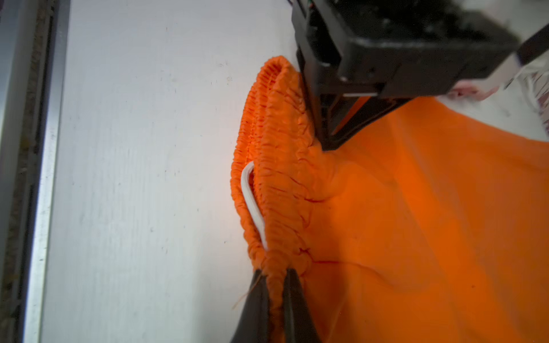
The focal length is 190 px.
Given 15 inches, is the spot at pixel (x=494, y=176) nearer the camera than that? Yes.
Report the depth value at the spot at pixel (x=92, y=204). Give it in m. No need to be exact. Maybe 0.12 meters.
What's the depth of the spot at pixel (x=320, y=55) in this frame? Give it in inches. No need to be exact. Maybe 3 inches.
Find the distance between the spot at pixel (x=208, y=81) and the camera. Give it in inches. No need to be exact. It's about 6 inches away.
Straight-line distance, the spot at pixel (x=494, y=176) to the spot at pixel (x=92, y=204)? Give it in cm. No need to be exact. Estimated: 36 centimeters.
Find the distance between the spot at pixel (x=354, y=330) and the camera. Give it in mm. Somewhere near 133 millimeters.
